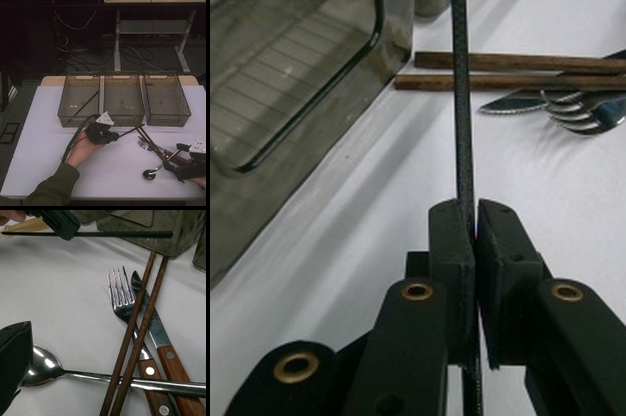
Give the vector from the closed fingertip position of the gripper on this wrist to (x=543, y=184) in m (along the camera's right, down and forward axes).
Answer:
(0.039, -0.018, 0.047)

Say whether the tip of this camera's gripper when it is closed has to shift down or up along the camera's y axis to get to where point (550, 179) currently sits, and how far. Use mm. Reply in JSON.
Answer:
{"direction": "up", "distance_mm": 20}

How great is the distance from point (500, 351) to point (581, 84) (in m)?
0.148

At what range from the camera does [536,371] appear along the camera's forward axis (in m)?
0.072

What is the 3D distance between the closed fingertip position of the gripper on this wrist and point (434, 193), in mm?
44

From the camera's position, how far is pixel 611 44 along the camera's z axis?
0.684ft

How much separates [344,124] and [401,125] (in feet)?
0.086

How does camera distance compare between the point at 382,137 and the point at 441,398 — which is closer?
the point at 441,398

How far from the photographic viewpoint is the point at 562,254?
14.4 centimetres

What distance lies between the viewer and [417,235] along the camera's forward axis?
145 millimetres

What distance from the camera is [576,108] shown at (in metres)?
0.178

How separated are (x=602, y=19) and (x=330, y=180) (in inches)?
7.42

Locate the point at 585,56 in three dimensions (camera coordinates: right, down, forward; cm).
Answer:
(9.2, -8.4, 20.2)

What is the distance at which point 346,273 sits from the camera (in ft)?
0.448

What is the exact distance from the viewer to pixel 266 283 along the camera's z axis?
13.3cm

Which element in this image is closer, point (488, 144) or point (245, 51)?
point (245, 51)

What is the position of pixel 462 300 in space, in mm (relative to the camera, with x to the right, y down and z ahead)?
(9, 20, 79)

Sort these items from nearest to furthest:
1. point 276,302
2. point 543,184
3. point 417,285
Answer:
1. point 417,285
2. point 276,302
3. point 543,184

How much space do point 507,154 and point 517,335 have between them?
102mm

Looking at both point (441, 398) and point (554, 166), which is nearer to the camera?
point (441, 398)

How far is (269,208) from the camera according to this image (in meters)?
0.138

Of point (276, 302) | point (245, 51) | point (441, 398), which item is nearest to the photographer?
point (441, 398)

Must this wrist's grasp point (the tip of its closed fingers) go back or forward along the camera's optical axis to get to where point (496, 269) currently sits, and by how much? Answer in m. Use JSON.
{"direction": "back", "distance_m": 0.036}

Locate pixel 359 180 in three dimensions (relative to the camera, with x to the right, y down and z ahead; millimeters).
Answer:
(-23, -11, 155)

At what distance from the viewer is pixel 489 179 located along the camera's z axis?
0.159 metres

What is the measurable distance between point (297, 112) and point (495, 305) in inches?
3.63

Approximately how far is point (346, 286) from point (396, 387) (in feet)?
0.286
